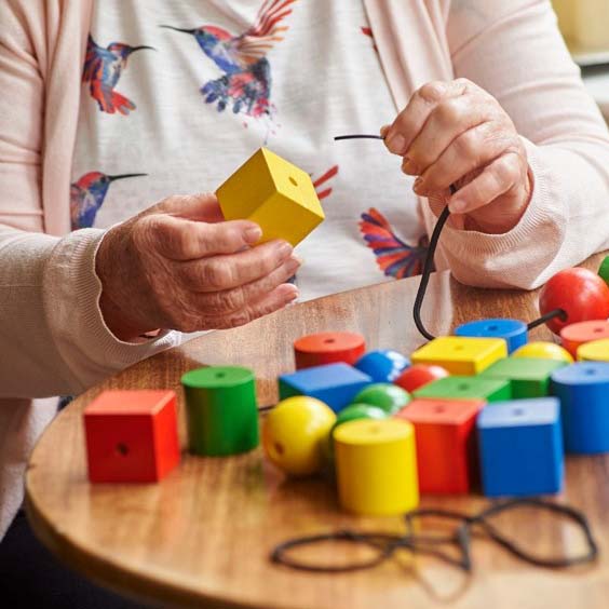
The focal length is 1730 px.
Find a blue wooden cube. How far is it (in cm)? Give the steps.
Pixel: (520, 447)
Edge pixels: (516, 495), (526, 400)
Size in the image = √((526 - 516)² + (495 - 400)²) = 96 px
Actual size ≈ 4.6 cm
Depth = focal length × actual size / size in the image = 1730 × 4.6 / 96 = 82.9 cm
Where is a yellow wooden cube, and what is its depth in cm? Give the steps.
Pixel: (272, 198)
Edge pixels: (229, 177), (321, 221)
Size in the image = √((321 - 229)² + (221 - 177)²) = 102 px
Actual size ≈ 6.4 cm
Depth = focal length × actual size / size in the image = 1730 × 6.4 / 102 = 108.5 cm
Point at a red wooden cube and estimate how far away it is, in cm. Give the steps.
Pixel: (132, 436)
Edge pixels: (89, 475), (175, 396)
Size in the image = √((175 - 89)² + (475 - 396)²) = 117 px
Actual size ≈ 6.0 cm
Depth = focal length × actual size / size in the image = 1730 × 6.0 / 117 = 88.7 cm
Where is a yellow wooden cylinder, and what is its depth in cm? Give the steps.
Pixel: (377, 467)
Edge pixels: (367, 419), (386, 515)
Size in the image = √((386 - 367)² + (515 - 419)²) = 98 px
Actual size ≈ 4.7 cm
Depth = focal length × actual size / size in the image = 1730 × 4.7 / 98 = 83.0 cm
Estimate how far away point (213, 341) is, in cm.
116.7
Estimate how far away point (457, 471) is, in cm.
84.7
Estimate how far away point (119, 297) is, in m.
1.14
